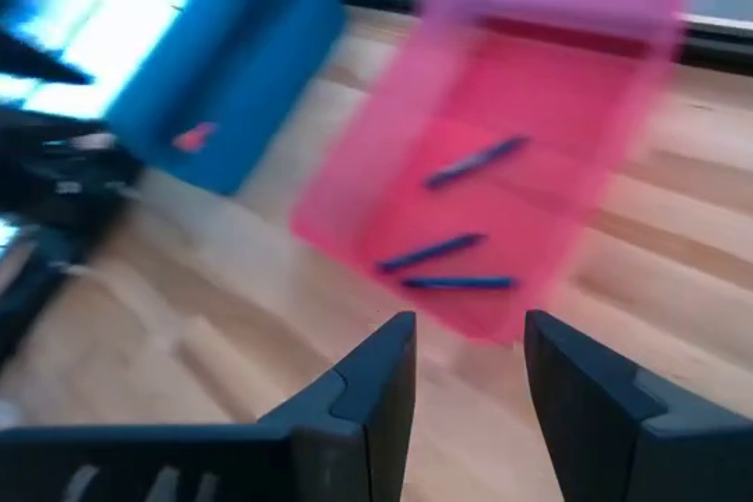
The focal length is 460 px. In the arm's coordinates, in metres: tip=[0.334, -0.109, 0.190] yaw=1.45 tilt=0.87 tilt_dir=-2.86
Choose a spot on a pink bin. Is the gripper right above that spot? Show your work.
Pink bin: at (543, 70)
Going straight down, the gripper lands at: (588, 407)
Gap right in the picture ~ -0.001 m
Gap up in the picture ~ 0.264 m
Picture right, in the arm's axes = (cos(yaw), sin(yaw)) = (cos(1.45), sin(1.45)) = (0.121, 0.993)
Picture up, in the arm's axes = (-sin(yaw), cos(yaw)) = (-0.993, 0.121)
Move = gap right * picture right + gap up * picture up = -0.001 * (0.121, 0.993) + 0.264 * (-0.993, 0.121) = (-0.262, 0.031) m
Target = tip + move = (0.334, -0.109) + (-0.262, 0.031) = (0.072, -0.078) m
Distance to move = sqrt((-0.262)**2 + 0.031**2) = 0.264 m
Lined up (within 0.02 m)? 0.264 >= 0.02, so no
